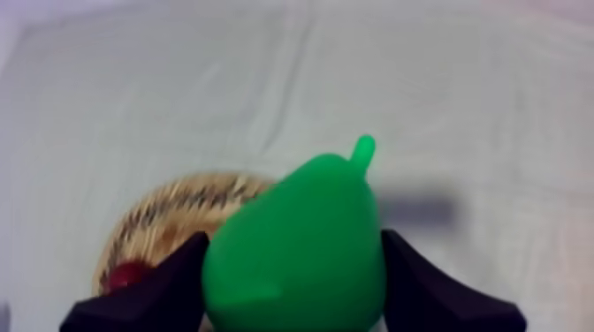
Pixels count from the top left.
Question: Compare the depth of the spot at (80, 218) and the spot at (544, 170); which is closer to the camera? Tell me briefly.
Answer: The spot at (544, 170) is closest.

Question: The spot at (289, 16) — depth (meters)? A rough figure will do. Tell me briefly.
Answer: 0.38 m, roughly.

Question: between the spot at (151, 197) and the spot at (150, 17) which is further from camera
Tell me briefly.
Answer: Farther: the spot at (150, 17)

